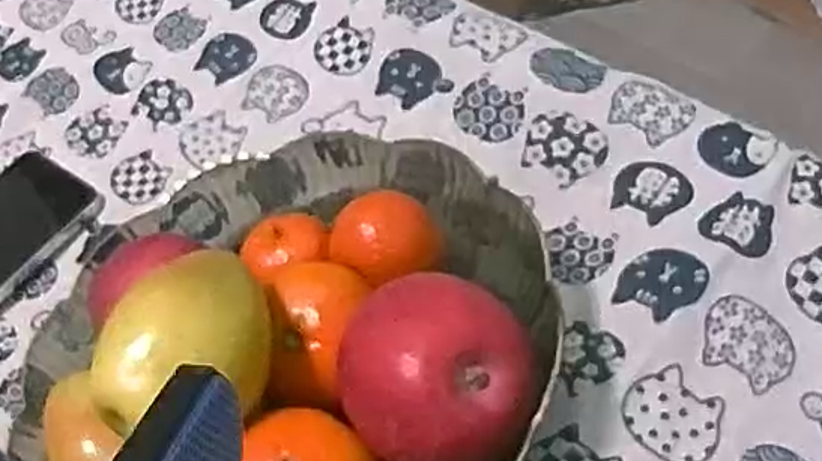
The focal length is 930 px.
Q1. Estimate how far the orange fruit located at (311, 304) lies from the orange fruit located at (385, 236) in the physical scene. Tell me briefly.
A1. Close to 4.8 centimeters.

